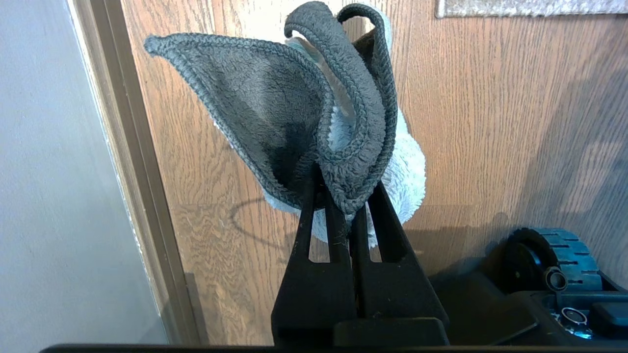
[request] What's the camera depth reading for the point at (18, 162)? Round it.
[reply] 28 centimetres.
[request] the depth at the point at (526, 225)? Round it.
[reply] 53 centimetres.
[request] Can you tell how far the point at (535, 139) is from the camera? Round it.
[reply] 47 centimetres.
[request] which one closer to camera, the point at (504, 257) or the point at (97, 64)?
[reply] The point at (97, 64).
[request] Check: the point at (202, 226) nearer than 80 centimetres to camera?
[reply] Yep.
[request] Checking: how far is the point at (535, 139) from the point at (202, 226)? Round it.
[reply] 54 centimetres.
[request] Compute the depth of the point at (590, 262) in camera coordinates. Round it.
[reply] 42 centimetres.
